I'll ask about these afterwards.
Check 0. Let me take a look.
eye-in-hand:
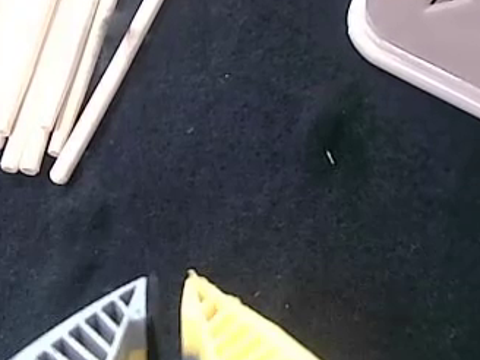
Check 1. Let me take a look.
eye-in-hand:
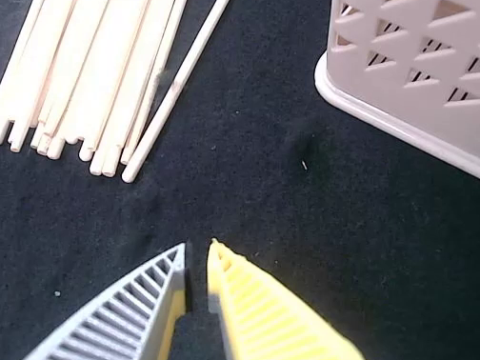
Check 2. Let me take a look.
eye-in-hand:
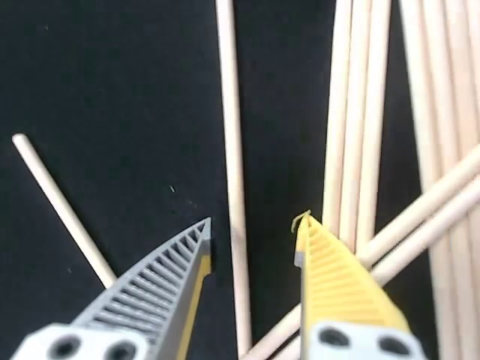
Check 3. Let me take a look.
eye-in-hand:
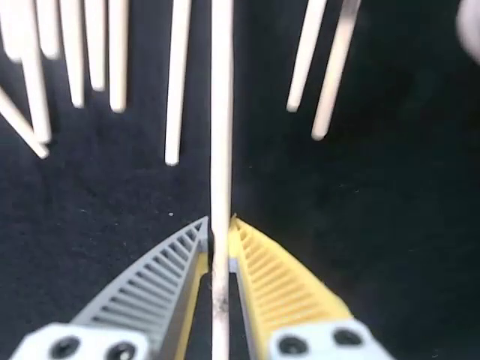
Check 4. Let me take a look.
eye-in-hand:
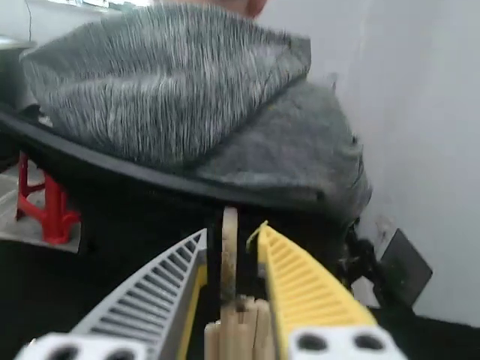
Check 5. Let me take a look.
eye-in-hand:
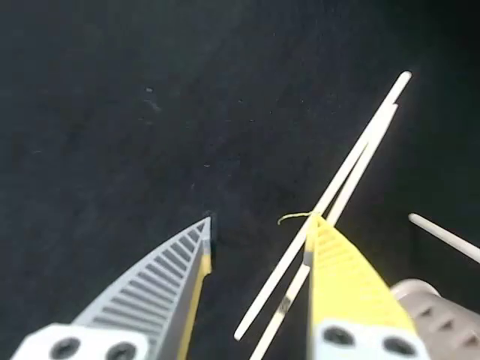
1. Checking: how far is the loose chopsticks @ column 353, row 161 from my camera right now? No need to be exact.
Somewhere near 22 centimetres.
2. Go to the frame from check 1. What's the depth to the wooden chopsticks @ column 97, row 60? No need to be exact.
I'd say 21 centimetres.
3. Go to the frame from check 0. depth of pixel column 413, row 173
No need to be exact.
Around 18 centimetres.
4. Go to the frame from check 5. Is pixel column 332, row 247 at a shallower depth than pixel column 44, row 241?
Yes
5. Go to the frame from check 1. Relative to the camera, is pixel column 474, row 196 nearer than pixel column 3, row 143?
Yes
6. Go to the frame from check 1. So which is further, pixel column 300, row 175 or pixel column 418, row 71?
It would be pixel column 300, row 175.
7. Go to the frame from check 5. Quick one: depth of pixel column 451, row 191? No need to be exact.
Pixel column 451, row 191 sits about 23 centimetres away.
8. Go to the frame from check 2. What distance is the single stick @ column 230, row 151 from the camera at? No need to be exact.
About 13 centimetres from the camera.
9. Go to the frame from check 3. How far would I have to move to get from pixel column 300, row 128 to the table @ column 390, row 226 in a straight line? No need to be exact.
I'd say 7 centimetres.
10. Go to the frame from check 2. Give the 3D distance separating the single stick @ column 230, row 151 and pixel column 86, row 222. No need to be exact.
8 centimetres or so.
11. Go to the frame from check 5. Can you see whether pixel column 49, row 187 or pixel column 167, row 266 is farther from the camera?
That would be pixel column 49, row 187.
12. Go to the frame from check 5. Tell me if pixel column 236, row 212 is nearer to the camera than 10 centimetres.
No
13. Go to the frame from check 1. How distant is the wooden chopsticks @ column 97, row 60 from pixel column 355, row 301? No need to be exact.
The distance is about 16 centimetres.
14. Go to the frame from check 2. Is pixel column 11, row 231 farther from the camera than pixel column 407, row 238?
Yes
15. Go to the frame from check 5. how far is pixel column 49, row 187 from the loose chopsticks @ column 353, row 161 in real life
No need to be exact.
About 19 centimetres, straight-line.
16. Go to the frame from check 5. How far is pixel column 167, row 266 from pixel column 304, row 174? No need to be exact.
Looks like 14 centimetres.
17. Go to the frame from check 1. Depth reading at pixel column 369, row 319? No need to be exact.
Somewhere near 16 centimetres.
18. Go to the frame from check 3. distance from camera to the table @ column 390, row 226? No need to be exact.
I'd say 17 centimetres.
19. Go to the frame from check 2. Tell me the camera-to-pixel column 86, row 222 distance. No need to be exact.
Somewhere near 16 centimetres.
